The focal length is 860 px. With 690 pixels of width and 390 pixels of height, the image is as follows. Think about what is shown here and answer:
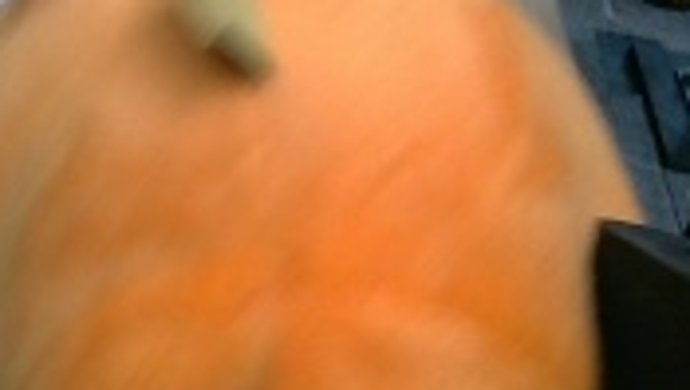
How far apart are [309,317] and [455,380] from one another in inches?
0.60

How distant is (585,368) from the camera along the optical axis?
0.096 meters

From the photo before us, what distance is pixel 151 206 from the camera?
96 mm

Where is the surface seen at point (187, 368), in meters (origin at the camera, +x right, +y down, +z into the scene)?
(-0.014, 0.016, 0.075)

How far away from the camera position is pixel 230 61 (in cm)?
10.0

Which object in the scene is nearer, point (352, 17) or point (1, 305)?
point (1, 305)

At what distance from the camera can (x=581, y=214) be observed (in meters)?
0.103

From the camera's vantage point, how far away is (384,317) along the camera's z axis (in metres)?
0.083

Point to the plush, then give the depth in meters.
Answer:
(258,332), 0.078 meters

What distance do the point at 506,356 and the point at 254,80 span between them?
41 mm

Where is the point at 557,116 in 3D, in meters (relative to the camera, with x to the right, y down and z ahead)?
(0.024, -0.009, 0.106)

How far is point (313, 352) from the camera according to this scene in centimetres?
7.9

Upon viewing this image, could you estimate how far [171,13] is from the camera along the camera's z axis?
103mm

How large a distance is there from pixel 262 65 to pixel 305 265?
0.030 meters

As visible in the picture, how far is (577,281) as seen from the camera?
0.325 ft

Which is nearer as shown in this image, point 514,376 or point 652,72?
point 514,376

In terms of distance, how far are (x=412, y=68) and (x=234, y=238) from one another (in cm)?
3.6
